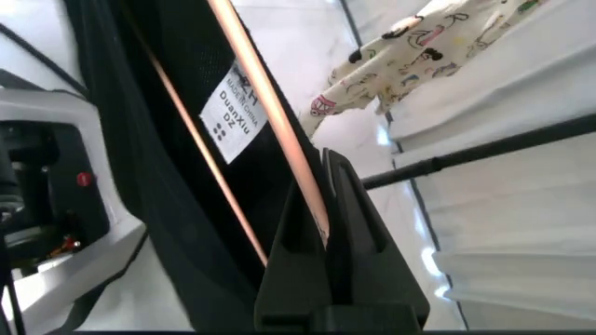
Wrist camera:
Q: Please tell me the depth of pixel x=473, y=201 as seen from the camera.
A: ~1.235 m
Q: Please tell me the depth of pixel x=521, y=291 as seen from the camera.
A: ~1.138 m
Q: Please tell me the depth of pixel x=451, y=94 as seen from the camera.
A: ~1.211 m
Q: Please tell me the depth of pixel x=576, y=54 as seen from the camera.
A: ~0.861 m
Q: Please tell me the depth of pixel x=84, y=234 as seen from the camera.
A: ~0.682 m
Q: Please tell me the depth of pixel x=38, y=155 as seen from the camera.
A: ~0.678 m
